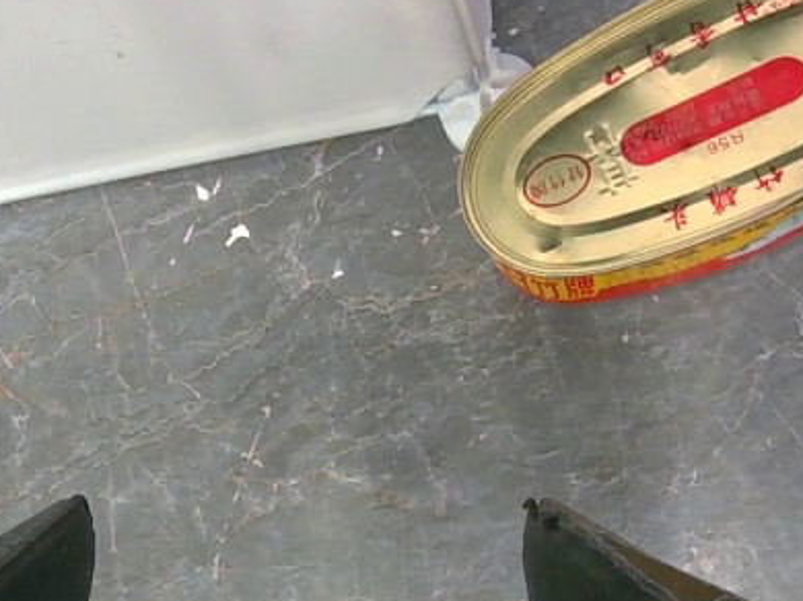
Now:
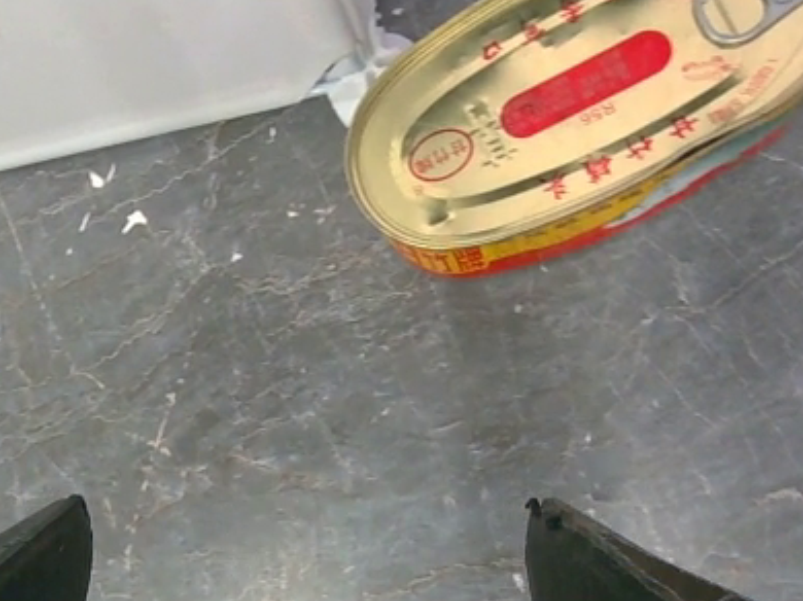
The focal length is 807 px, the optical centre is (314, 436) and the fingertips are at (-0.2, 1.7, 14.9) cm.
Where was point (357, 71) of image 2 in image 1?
[471, 92]
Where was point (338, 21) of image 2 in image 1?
[457, 42]
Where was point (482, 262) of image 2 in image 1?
[593, 290]
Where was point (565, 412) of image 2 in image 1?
[671, 446]
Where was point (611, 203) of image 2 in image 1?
[735, 235]
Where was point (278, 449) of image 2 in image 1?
[372, 468]
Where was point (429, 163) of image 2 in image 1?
[544, 189]
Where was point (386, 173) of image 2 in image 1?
[498, 197]
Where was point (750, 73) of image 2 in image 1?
out of view
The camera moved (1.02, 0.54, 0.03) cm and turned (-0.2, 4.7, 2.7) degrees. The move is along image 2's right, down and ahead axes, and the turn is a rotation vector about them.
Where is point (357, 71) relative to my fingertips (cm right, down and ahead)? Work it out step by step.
In image 1: (471, 92)
Lens distortion: small
With the camera's turn undone = (471, 92) rotated by (0.2, -4.7, -2.7) degrees = (387, 87)
Shift in x = 387 - 357 = 30 px
Pixels from centre = 387 - 314 = 73 px
Depth = (focal length * move right - pixels from centre * move ahead) / shift = (807 * 1.02 - 73 * 0.03) / 30 = (823.14 - 2.19) / 30 = 820.95 / 30 = 27.4 cm
Right of the camera = (x - centre x) * depth / focal length = (357 - 314) * 27.4 / 807 = 1.5 cm
Down from the camera = (y - centre y) * depth / focal length = (71 - 436) * 27.4 / 807 = -12.4 cm
From the fingertips = (right, down, depth) - fingertips = (1.5, -12.4, 27.4) - (-0.2, 1.7, 14.9) = (1.7, -14.1, 12.5) cm
Between the fingers? no
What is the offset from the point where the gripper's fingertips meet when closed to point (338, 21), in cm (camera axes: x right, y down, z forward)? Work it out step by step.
In image 1: (457, 42)
Lens distortion: small
With the camera's turn undone = (457, 42) rotated by (0.2, -4.7, -2.7) degrees = (371, 38)
Shift in x = 371 - 338 = 33 px
Pixels from centre = 371 - 314 = 57 px
Depth = (focal length * move right - pixels from centre * move ahead) / shift = (807 * 1.02 - 57 * 0.03) / 33 = (823.14 - 1.71) / 33 = 821.43 / 33 = 24.9 cm
Right of the camera = (x - centre x) * depth / focal length = (338 - 314) * 24.9 / 807 = 0.7 cm
Down from the camera = (y - centre y) * depth / focal length = (21 - 436) * 24.9 / 807 = -12.8 cm
From the fingertips = (right, down, depth) - fingertips = (0.7, -12.8, 24.9) - (-0.2, 1.7, 14.9) = (0.9, -14.5, 10.0) cm
Between the fingers? no
